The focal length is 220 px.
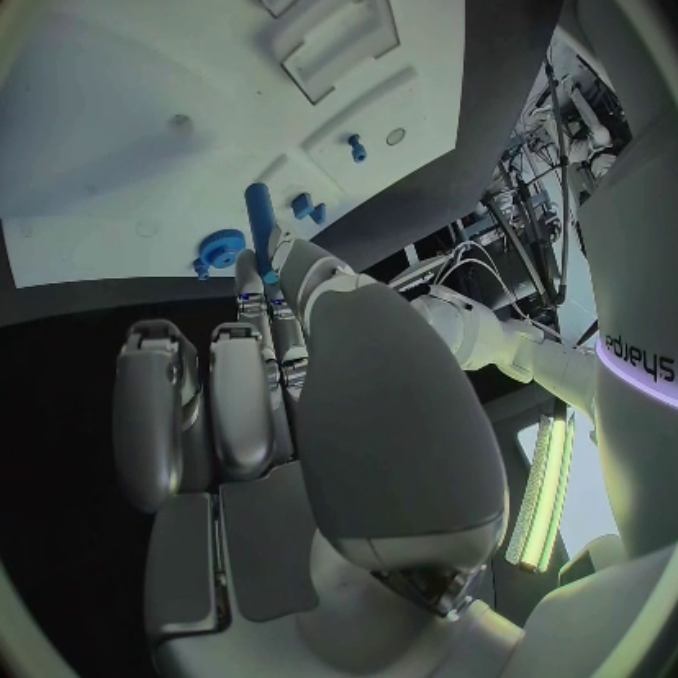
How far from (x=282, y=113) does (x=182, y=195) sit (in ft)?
0.342

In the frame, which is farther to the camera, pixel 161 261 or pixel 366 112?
pixel 161 261

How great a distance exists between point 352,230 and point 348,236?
0.85 inches

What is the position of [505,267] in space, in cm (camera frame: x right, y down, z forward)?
(107.7, -35.5, 116.4)

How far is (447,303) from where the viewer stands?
1.096 feet

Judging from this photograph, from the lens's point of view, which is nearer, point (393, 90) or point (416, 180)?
point (393, 90)

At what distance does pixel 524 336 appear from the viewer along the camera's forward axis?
1.341ft

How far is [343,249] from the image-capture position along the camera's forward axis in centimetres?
49.3

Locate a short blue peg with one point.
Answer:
[259,210]

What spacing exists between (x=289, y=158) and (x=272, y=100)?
0.192 feet

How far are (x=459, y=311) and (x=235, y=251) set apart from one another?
1.142 ft

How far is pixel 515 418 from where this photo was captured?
6.800 feet

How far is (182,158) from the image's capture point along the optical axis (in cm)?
11.5

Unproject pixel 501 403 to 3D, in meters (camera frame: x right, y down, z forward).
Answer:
(2.154, 0.703, 2.431)

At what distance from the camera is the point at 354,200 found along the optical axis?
0.974ft

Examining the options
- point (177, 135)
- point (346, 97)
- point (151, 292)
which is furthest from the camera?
point (151, 292)

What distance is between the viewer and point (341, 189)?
0.252 m

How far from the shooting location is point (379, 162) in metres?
0.227
